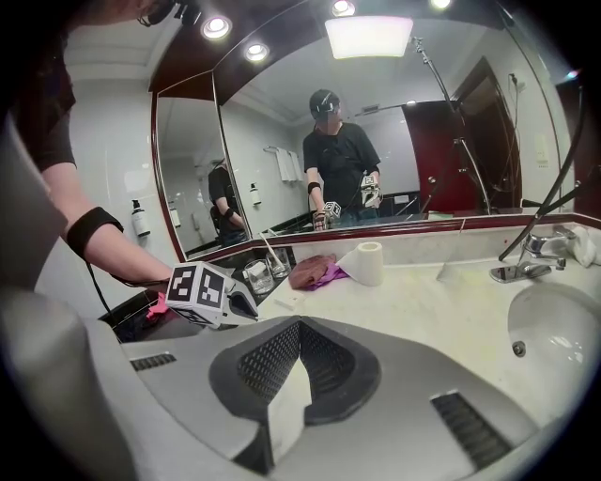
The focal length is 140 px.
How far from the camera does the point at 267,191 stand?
47.53 inches

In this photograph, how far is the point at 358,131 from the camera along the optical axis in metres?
0.812

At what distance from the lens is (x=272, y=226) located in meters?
1.261

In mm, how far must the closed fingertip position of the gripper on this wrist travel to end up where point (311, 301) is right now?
274

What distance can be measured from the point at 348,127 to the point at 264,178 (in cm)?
80.8

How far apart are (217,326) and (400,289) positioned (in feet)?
1.295

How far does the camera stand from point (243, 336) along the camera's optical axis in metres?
0.067

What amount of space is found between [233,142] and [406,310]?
1.354 m

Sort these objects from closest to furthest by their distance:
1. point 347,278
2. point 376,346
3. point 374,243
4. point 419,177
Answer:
point 376,346 < point 374,243 < point 347,278 < point 419,177

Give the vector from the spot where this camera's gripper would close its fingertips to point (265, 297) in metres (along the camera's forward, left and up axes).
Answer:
(0.317, 0.111, -0.116)

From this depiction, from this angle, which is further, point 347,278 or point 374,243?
point 347,278

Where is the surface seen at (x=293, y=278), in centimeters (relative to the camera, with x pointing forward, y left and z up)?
(46.6, 3.1, -11.7)

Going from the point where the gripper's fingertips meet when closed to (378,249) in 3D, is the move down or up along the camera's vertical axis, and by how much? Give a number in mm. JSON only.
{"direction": "up", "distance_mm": 40}

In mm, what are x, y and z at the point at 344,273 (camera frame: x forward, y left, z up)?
(419, -127, -92)

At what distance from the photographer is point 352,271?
0.396 m

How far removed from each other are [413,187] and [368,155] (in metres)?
1.705

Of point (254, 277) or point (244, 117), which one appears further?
point (244, 117)

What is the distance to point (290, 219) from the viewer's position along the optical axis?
151.7 centimetres

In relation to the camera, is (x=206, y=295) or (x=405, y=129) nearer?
(x=206, y=295)

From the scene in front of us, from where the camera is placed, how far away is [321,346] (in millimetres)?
73

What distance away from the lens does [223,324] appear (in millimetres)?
220

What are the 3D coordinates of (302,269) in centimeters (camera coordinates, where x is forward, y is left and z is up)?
(48.5, -0.1, -8.8)

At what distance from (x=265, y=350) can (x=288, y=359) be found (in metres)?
0.030

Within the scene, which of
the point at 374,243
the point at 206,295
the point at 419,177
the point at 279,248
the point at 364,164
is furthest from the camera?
the point at 419,177

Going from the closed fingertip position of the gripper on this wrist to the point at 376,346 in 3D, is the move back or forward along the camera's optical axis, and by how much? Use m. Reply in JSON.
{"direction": "back", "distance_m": 0.050}

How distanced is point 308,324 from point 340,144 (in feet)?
3.627

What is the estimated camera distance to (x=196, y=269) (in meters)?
0.170
